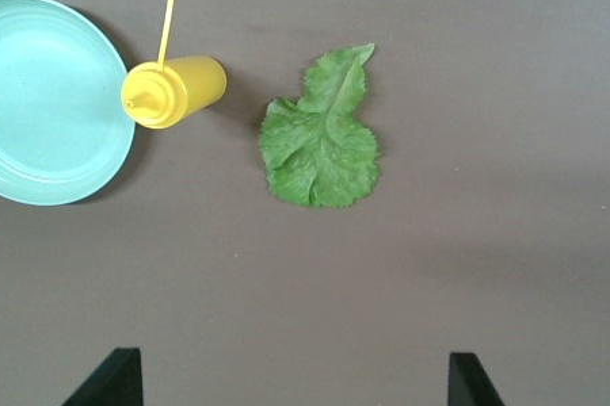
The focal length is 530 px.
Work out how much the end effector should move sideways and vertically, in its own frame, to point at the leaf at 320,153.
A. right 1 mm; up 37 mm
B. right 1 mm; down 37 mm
A
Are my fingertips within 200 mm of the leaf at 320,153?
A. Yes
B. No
B
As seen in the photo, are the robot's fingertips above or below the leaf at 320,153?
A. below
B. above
A
